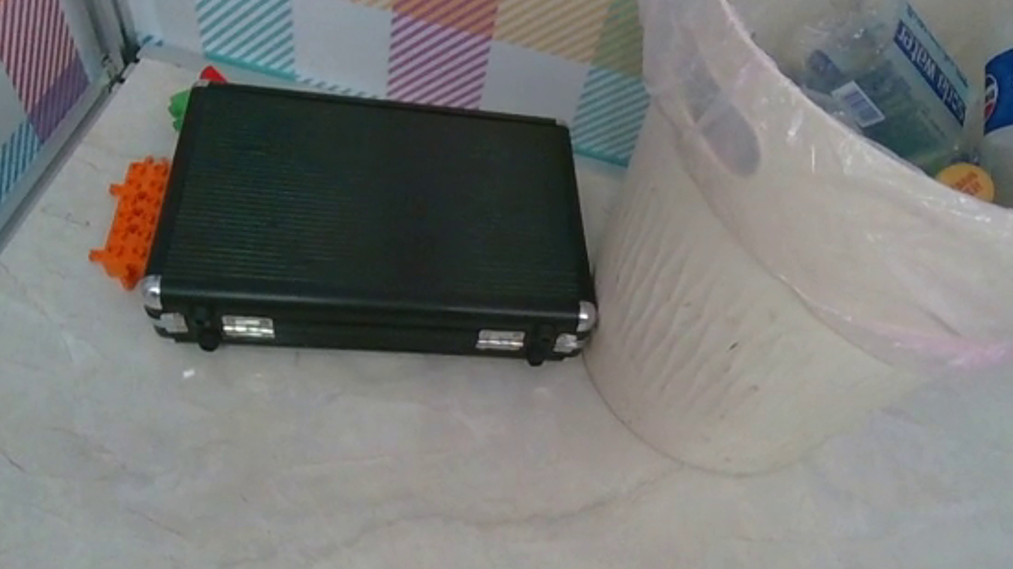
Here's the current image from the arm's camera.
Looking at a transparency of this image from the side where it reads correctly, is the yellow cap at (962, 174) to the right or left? right
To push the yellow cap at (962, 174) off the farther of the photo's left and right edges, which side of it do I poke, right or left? right
